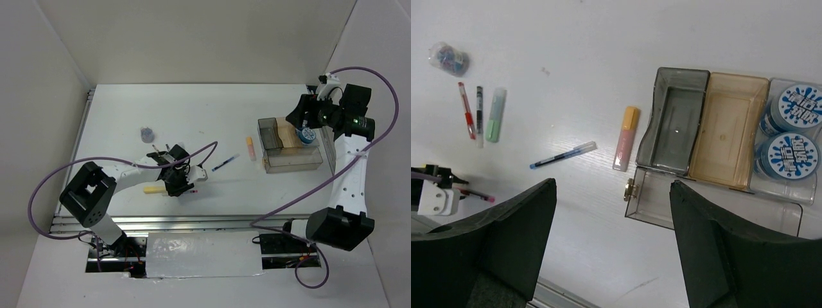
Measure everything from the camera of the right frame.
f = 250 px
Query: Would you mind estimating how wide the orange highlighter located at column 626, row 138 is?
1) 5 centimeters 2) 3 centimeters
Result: 2)
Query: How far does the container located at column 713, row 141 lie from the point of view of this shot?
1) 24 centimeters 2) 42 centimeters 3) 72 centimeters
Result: 2)
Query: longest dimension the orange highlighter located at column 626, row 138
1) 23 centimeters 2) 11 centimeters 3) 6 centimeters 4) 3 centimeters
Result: 2)
